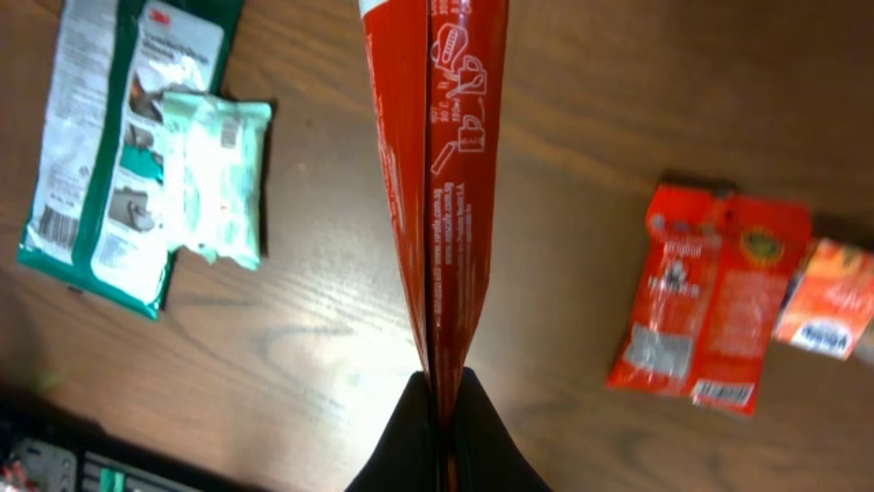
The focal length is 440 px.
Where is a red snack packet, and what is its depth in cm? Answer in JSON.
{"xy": [729, 239], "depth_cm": 30.4}
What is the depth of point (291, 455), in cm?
42.7
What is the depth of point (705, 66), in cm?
30.2
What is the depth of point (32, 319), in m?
0.428
